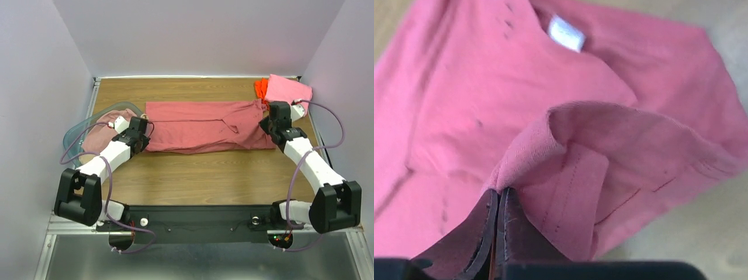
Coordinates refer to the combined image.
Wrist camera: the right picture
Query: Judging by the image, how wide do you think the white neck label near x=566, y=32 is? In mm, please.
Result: 16 mm
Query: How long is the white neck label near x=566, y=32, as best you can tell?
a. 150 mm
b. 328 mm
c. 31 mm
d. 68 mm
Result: c.
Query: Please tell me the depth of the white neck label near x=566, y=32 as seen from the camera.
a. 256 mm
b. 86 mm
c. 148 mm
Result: a.
